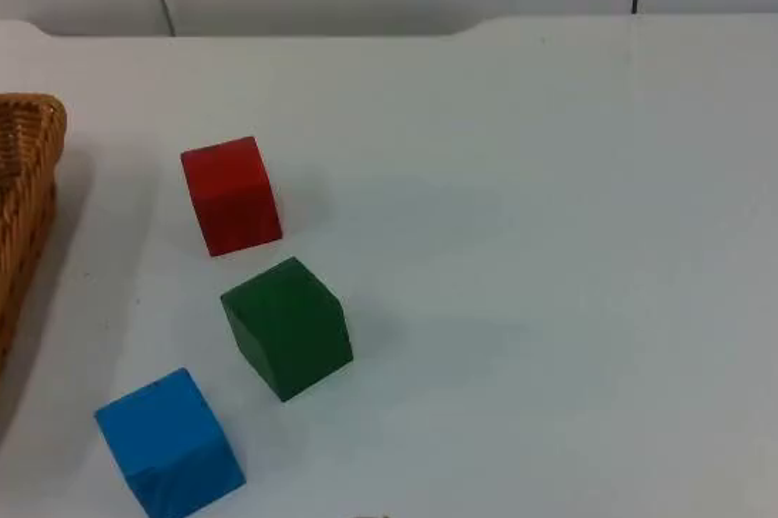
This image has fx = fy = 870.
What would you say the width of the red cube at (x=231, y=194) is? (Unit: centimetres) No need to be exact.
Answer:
5
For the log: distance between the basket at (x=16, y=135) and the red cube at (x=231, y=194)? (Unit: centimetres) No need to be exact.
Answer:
17
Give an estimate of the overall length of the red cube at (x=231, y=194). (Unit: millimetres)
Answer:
69
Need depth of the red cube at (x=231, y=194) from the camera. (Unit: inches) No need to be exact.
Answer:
21
